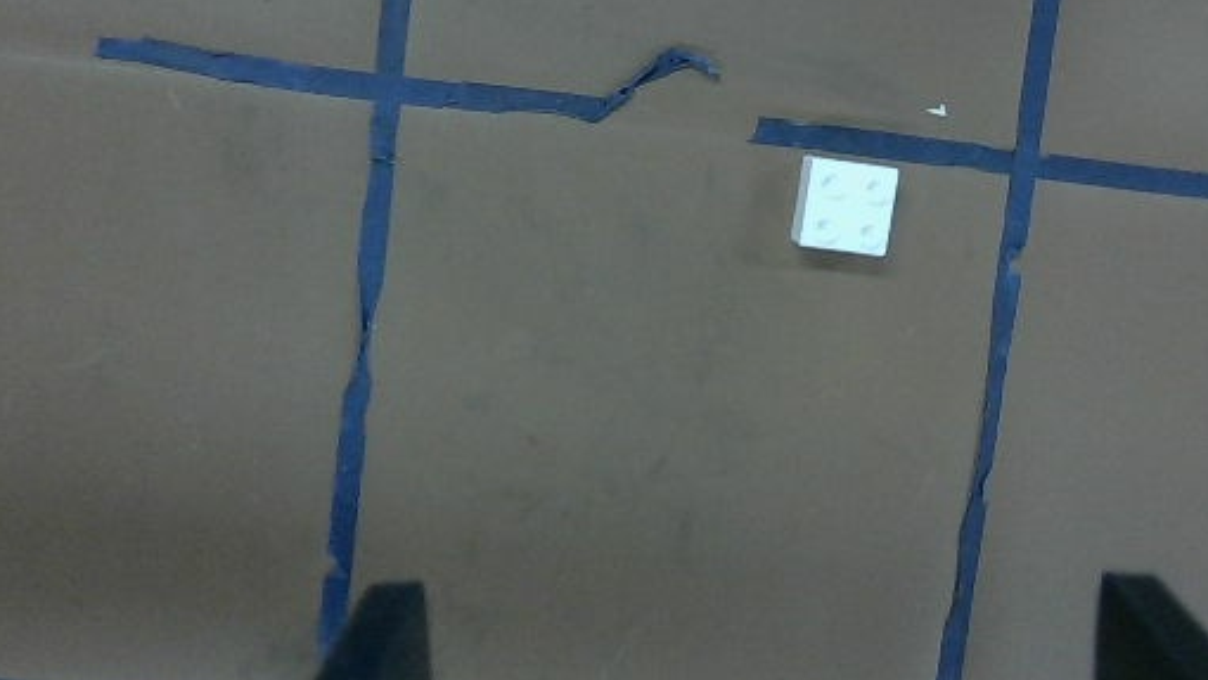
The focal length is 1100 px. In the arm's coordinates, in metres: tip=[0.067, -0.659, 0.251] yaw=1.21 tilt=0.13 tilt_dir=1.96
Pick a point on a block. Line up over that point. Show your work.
Block: pixel (846, 197)
Spot straight below the gripper: (643, 350)
Gap right in the image ≈ 0.073 m
Gap up in the image ≈ 0.056 m
Image right, in the arm's axes = (cos(yaw), sin(yaw)) = (cos(1.21), sin(1.21)) = (0.353, 0.936)
Image up, in the arm's axes = (-sin(yaw), cos(yaw)) = (-0.936, 0.353)
Move = gap right × image right + gap up × image up = 0.073 × (0.353, 0.936) + 0.056 × (-0.936, 0.353) = (-0.027, 0.088) m
Target = tip + move = (0.067, -0.659) + (-0.027, 0.088) = (0.040, -0.571) m
Distance to move = √((-0.027)² + 0.088²) = 0.092 m
Lined up to begin with (within 0.02 m)? 0.092 ≥ 0.02, so no
